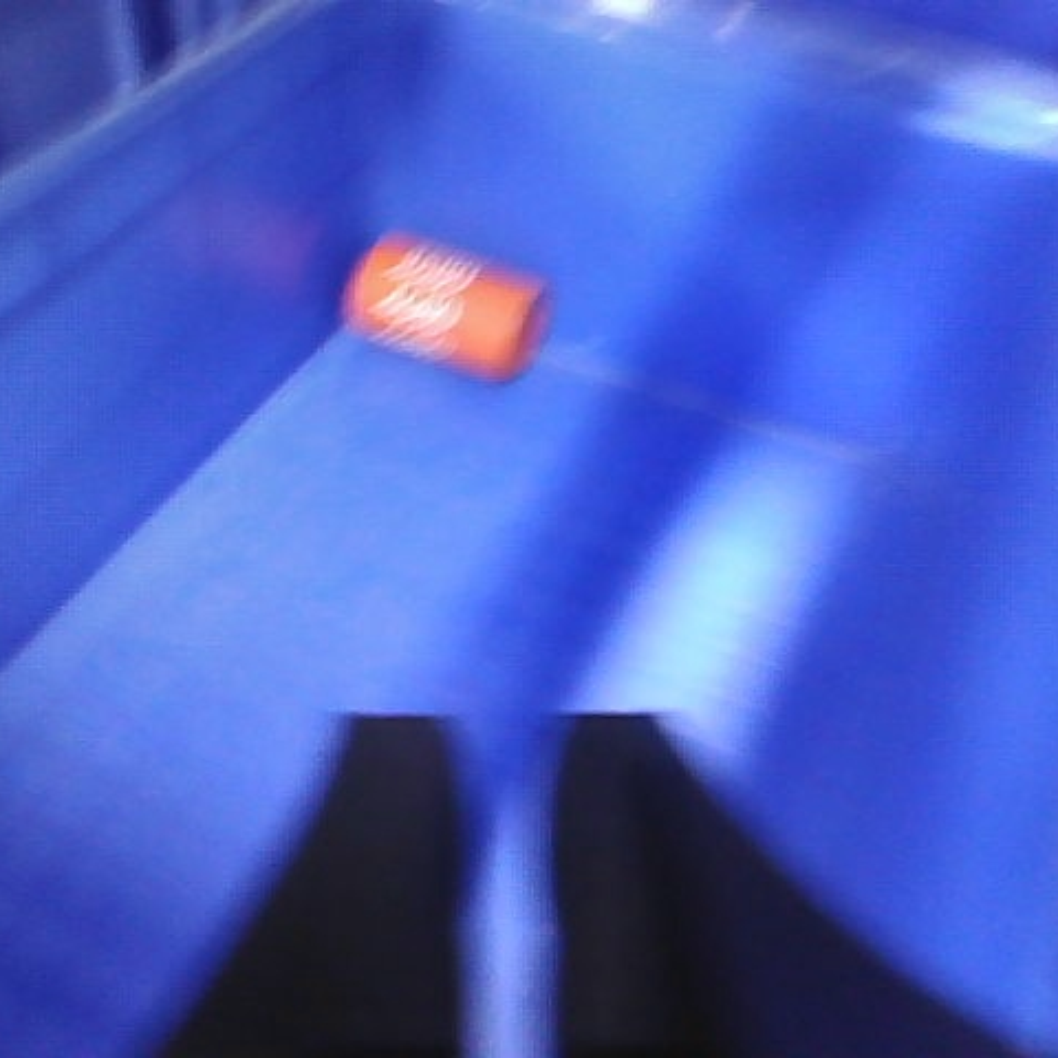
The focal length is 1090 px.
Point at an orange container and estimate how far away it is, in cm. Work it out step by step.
Location: (424, 298)
Edges: (354, 275), (540, 337)
Span in the image = √((540 - 354)² + (337 - 275)²) = 196 px
Actual span ≈ 9.0 cm
Depth = focal length × actual span / span in the image = 1090 × 9.0 / 196 = 50.1 cm
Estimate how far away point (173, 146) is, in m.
0.347
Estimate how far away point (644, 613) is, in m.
0.415
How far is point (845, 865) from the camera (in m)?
0.343
